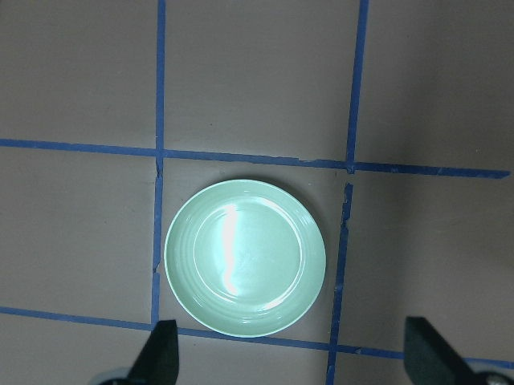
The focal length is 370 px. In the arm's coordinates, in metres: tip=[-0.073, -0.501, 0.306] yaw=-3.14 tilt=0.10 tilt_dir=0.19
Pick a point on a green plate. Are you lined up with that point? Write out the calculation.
Green plate: pixel (245, 256)
Where the gripper would land: (294, 208)
Offset right in the picture ≈ -0.063 m
Offset up in the picture ≈ -0.064 m
Picture right, in the arm's axes = (cos(yaw), sin(yaw)) = (cos(-3.14), sin(-3.14)) = (-1.000, -0.002)
Picture up, in the arm's axes = (-sin(yaw), cos(yaw)) = (0.002, -1.000)
Move = offset right × picture right + offset up × picture up = -0.063 × (-1.000, -0.002) + (-0.064) × (0.002, -1.000) = (0.063, 0.064) m
Goal = tip + move = (-0.073, -0.501) + (0.063, 0.064) = (-0.010, -0.437) m
Distance to move = √(0.063² + 0.064²) = 0.090 m
Lined up (within 0.02 m)? 0.090 ≥ 0.02, so no
